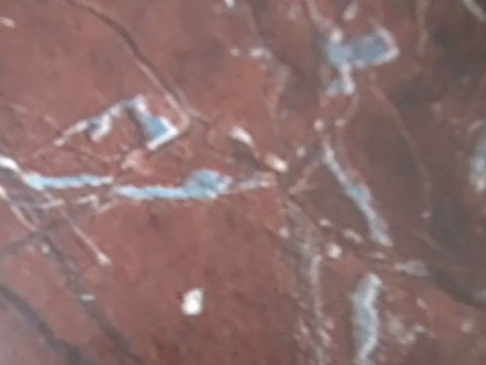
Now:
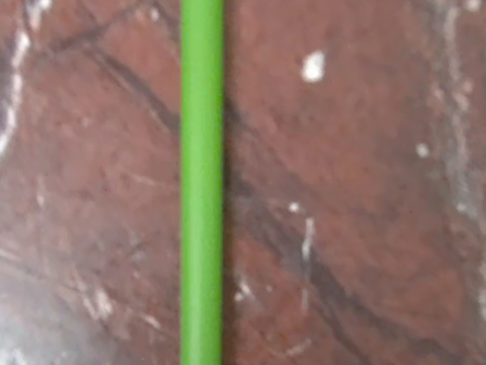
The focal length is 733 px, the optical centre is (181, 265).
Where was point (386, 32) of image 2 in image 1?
[258, 273]
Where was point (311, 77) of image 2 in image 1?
[191, 311]
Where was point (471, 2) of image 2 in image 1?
[333, 250]
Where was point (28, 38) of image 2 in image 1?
out of view
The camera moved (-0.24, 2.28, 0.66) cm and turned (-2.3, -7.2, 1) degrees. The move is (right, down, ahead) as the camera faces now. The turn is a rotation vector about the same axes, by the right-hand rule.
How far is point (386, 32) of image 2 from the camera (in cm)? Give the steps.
Match in image 1: (258, 273)
Lens distortion: small, but non-square pixels can throw off triangulation
Depth ~ 8.8 cm
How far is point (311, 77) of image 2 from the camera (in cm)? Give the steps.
Match in image 1: (191, 311)
Lens distortion: small, but non-square pixels can throw off triangulation
Depth ~ 8.9 cm
